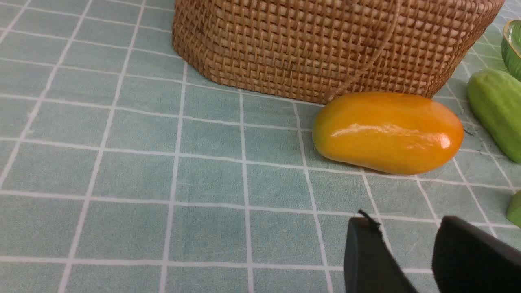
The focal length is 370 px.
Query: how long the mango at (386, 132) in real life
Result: Roughly 111 mm.
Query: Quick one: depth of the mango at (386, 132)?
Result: 260 mm or so.
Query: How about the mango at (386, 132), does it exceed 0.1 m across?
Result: nope
